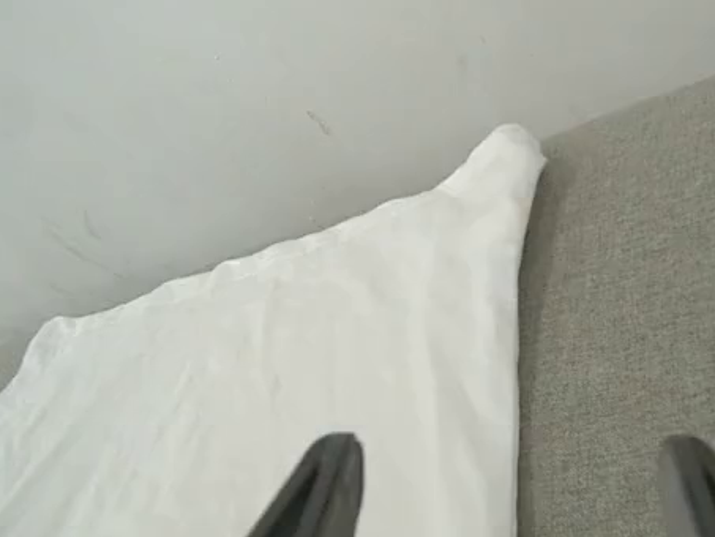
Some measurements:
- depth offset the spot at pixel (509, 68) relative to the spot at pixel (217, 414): 5 inches
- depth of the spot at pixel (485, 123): 20 inches
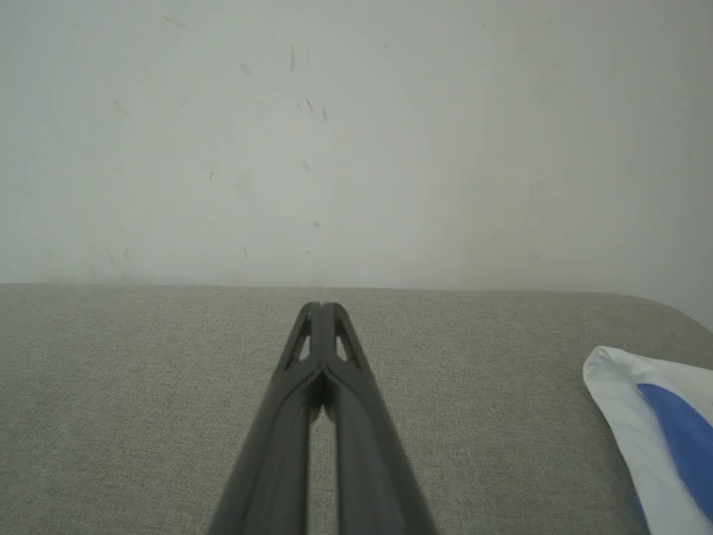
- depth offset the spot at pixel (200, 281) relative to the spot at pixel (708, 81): 8 inches
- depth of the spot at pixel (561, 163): 19 inches
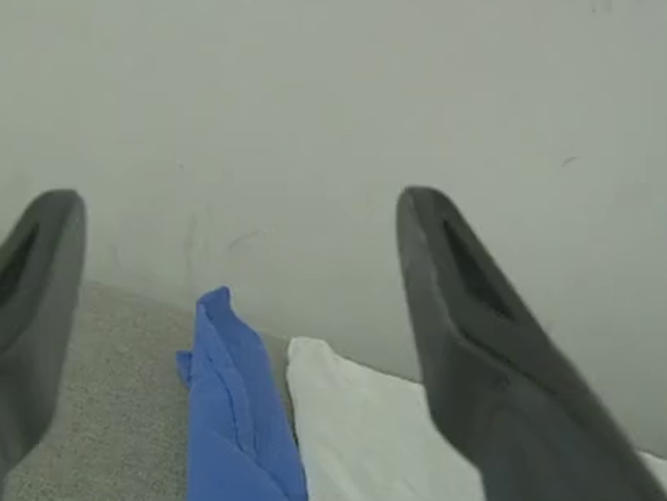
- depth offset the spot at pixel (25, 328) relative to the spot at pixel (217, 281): -21 inches
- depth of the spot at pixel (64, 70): 22 inches
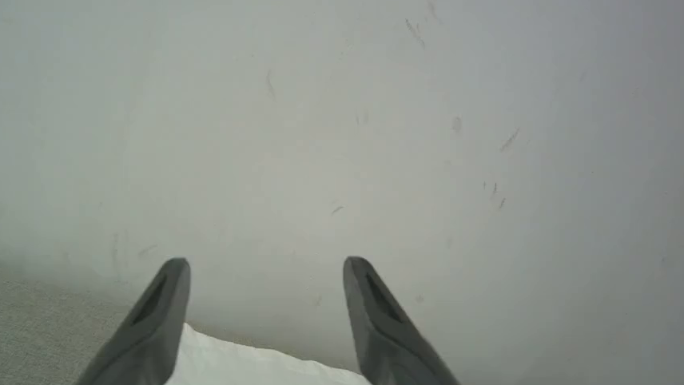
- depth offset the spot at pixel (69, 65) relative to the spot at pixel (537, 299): -7 inches
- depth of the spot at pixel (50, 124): 15 inches
